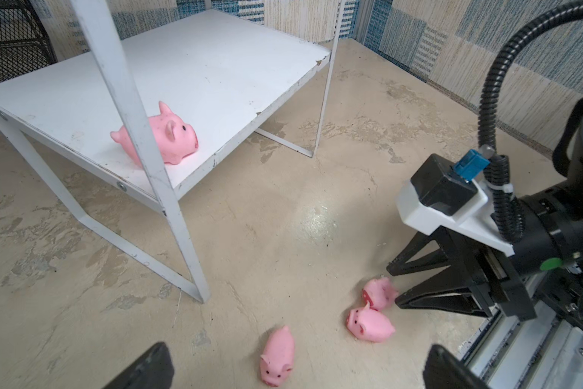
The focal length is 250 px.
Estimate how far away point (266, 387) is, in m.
0.249
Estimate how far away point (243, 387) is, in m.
0.247
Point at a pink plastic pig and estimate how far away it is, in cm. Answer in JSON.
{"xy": [276, 358], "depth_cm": 24.1}
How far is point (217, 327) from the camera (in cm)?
27.6
